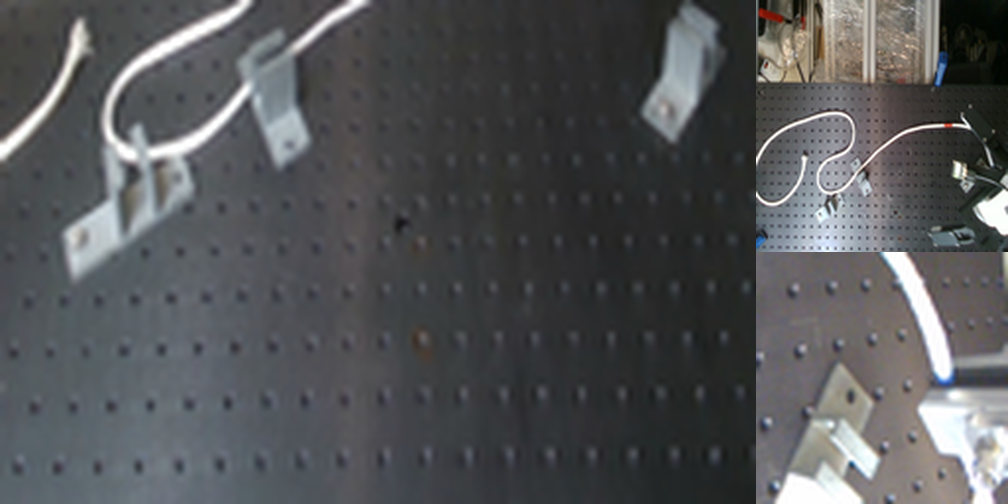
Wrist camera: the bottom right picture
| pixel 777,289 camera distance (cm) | 20.5 |
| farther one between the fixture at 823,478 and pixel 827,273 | pixel 827,273 |
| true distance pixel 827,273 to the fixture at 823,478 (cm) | 8.8 |
